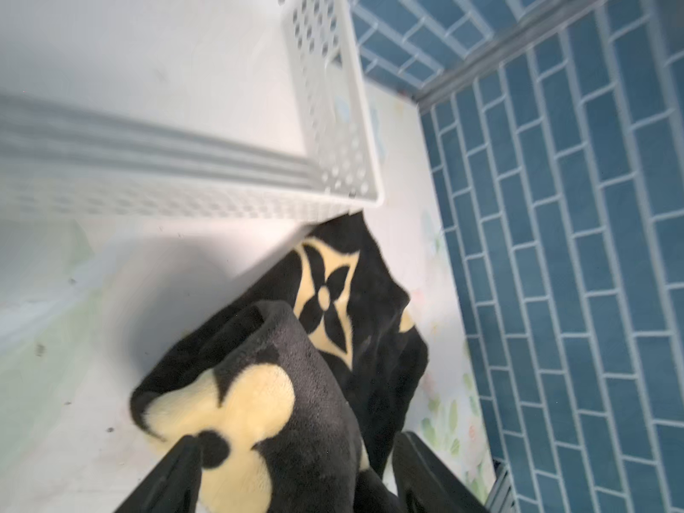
how do i move the hand so it points straight at the white perforated basket near (1, 154), left/right and up/down
Report lengths in mm. A rough figure will do. Number only. Use signs: + is right and down.
Answer:
-176, -67
How far into the scene is the cloth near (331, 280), counting from the camera? Report lengths in mm. A rough figure will do. Number only.
Answer:
299
Tell me which way, left or right, the TCP should go for the cloth.
Answer:
right
